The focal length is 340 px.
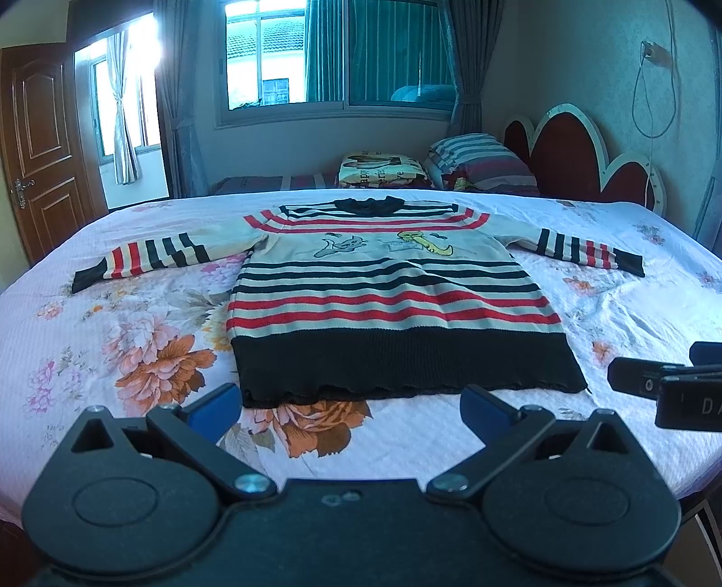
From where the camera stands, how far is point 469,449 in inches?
9.31

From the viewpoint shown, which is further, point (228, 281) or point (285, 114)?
point (285, 114)

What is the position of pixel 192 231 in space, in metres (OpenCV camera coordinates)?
(-0.311, -0.144, 0.587)

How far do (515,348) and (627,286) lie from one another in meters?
0.348

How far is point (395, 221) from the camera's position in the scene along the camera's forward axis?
632 millimetres

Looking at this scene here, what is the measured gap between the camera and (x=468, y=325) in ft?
1.192

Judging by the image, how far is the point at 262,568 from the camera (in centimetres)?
4.0

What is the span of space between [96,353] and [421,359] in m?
0.369

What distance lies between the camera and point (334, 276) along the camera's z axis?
1.473ft

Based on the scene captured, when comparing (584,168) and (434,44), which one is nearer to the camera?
(584,168)

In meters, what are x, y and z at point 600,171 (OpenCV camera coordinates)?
(1.184, -0.637, 1.173)

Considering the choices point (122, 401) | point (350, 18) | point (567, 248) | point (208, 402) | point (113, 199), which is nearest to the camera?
point (208, 402)

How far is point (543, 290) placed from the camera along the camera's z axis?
441 mm

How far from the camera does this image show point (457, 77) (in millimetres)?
1710

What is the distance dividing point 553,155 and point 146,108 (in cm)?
388.2

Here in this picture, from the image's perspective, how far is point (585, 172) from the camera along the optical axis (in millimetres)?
1288

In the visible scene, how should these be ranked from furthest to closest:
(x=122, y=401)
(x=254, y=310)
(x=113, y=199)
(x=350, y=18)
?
(x=113, y=199) → (x=350, y=18) → (x=254, y=310) → (x=122, y=401)

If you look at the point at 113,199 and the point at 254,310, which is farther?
the point at 113,199

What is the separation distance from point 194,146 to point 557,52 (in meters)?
2.315

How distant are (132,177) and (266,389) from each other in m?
3.912

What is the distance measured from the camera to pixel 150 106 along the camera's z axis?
2.717m

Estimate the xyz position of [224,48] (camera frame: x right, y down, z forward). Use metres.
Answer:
(-0.809, -1.630, 1.546)

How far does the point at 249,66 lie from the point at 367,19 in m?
0.839
